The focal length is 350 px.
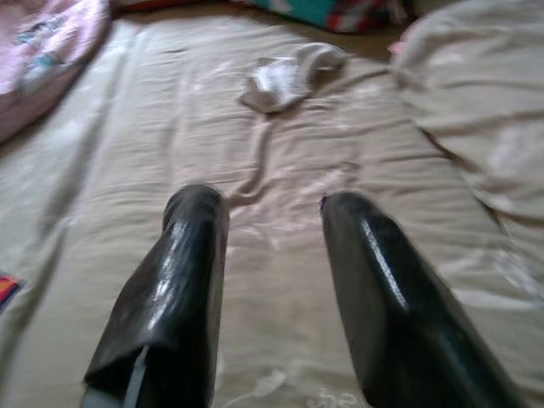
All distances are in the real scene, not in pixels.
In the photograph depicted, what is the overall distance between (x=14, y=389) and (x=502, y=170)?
45.8 cm

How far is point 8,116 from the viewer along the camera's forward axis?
534 millimetres

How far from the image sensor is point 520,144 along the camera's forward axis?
10.89 inches

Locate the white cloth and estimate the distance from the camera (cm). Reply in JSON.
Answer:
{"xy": [289, 76], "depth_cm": 51.8}

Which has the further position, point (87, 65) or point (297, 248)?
point (87, 65)

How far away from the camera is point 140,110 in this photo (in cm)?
54.7

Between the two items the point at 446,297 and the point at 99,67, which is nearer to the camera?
the point at 446,297

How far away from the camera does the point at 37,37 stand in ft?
2.394

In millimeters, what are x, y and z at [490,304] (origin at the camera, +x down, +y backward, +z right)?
(84, -270, 176)

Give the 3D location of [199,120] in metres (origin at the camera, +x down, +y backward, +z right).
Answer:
(-0.121, -0.507, -0.109)

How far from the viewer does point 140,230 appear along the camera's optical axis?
15.22 inches

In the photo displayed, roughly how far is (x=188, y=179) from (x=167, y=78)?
0.264 m

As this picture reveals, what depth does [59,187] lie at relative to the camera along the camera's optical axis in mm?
457

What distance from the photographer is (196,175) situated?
43.3cm

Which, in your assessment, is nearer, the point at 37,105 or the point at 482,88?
the point at 482,88

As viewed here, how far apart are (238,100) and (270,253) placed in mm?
279

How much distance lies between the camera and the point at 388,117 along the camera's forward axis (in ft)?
1.449

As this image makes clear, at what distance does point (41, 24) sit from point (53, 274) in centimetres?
70.8
